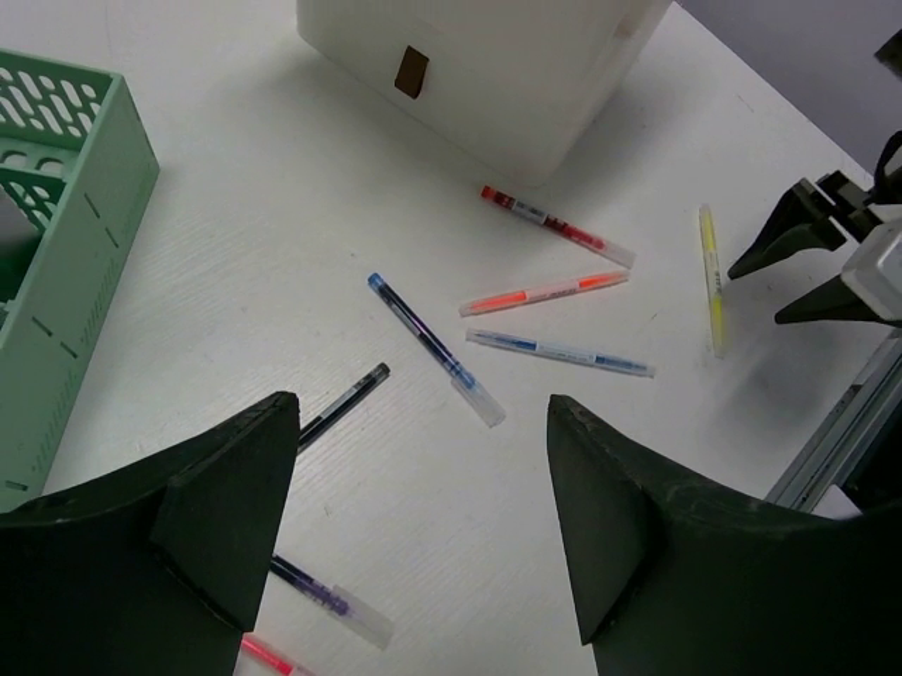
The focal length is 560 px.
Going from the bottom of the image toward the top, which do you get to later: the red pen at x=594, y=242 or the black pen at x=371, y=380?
The red pen.
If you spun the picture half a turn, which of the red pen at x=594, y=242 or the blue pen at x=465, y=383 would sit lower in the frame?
The red pen.
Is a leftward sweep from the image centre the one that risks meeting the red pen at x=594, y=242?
No.
